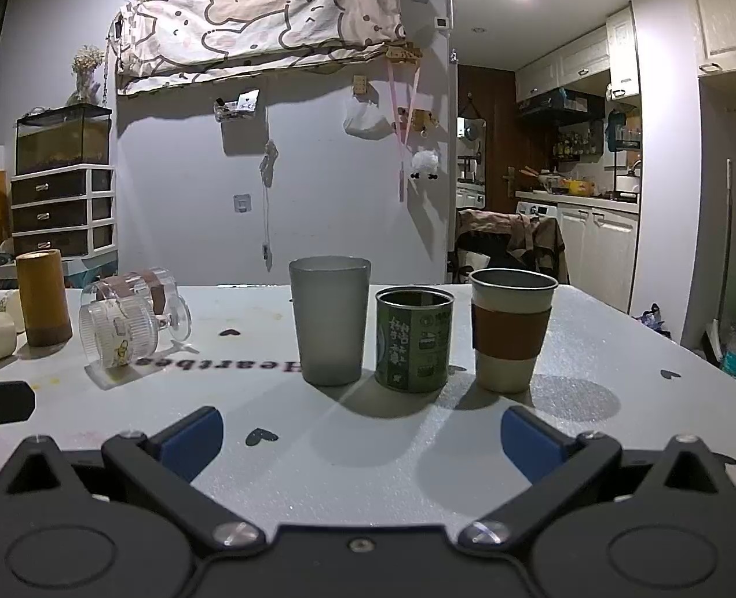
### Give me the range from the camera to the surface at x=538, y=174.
3084 millimeters.

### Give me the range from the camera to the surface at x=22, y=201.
1013 millimeters.

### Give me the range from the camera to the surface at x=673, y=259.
1479 millimeters.

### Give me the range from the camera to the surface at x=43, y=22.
1046 millimeters.

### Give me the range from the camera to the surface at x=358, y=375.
407 millimeters.

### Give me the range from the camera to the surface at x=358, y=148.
1270 millimeters.

